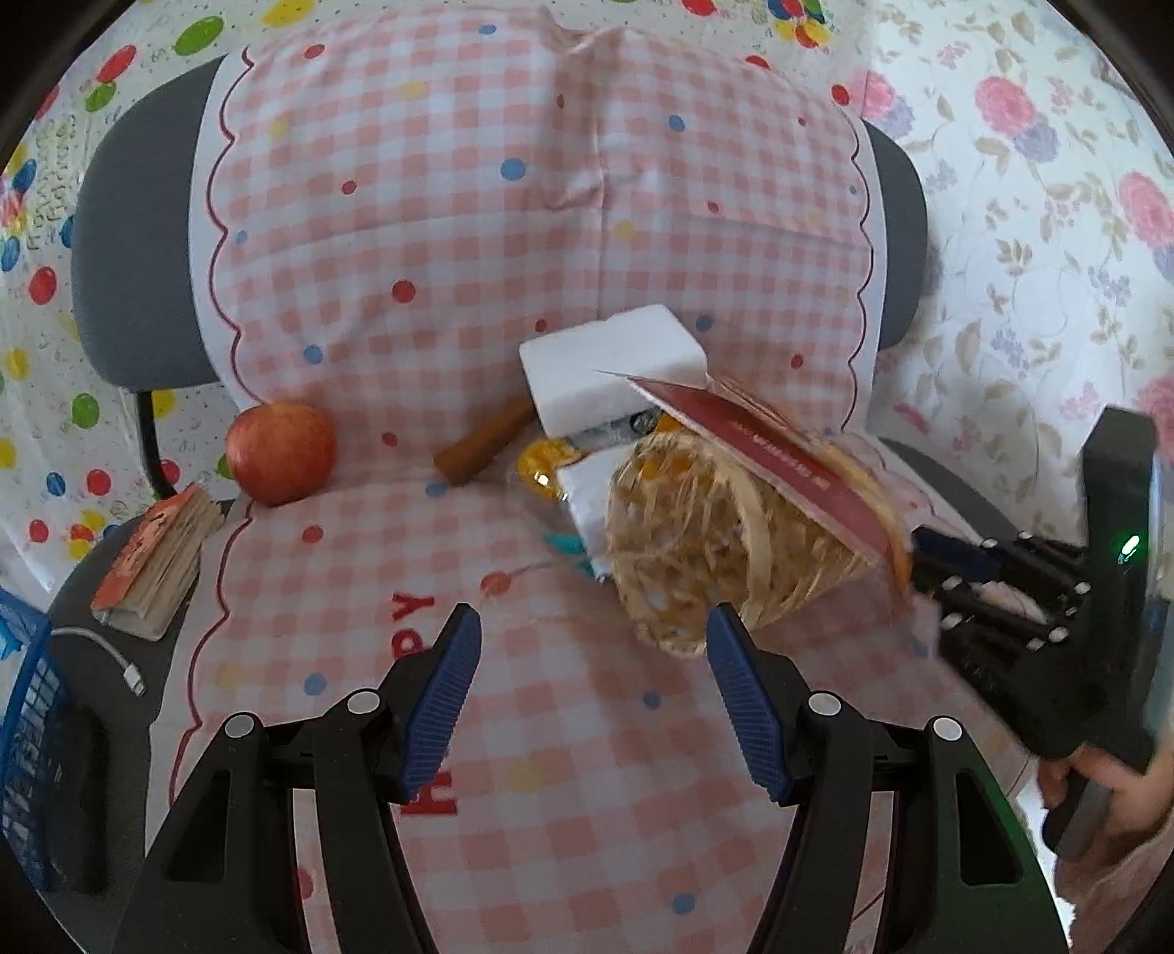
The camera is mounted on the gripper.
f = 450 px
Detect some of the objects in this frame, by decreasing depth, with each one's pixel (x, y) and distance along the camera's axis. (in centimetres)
brown wooden handle: [460, 462], 27.5 cm
white foam block: [575, 384], 24.8 cm
red apple: [279, 453], 23.8 cm
wicker basket: [765, 610], 14.7 cm

